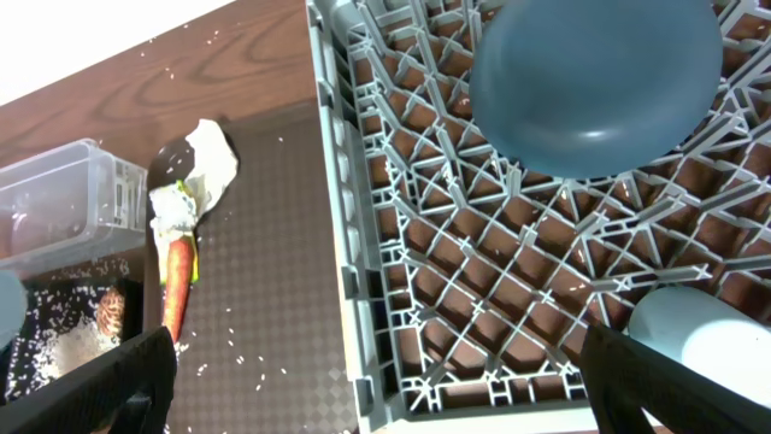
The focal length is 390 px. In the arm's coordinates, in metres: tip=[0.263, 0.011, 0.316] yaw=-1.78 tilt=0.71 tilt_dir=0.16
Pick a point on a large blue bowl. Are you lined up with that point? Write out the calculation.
Large blue bowl: pixel (595, 72)
Spot straight below the gripper: (479, 319)
Error right in the picture: about 0.106 m
Error up in the picture: about 0.188 m
Picture right, in the arm's axes = (cos(yaw), sin(yaw)) = (cos(-1.78), sin(-1.78)) = (-0.208, -0.978)
Picture up, in the arm's axes = (-sin(yaw), cos(yaw)) = (0.978, -0.208)
Move = error right * picture right + error up * picture up = 0.106 * (-0.208, -0.978) + 0.188 * (0.978, -0.208) = (0.162, -0.143) m
Goal = tip + move = (0.263, 0.011) + (0.162, -0.143) = (0.425, -0.132) m
Distance to move = sqrt(0.162^2 + (-0.143)^2) = 0.216 m
Lined up (within 0.02 m)? 0.216 >= 0.02, so no
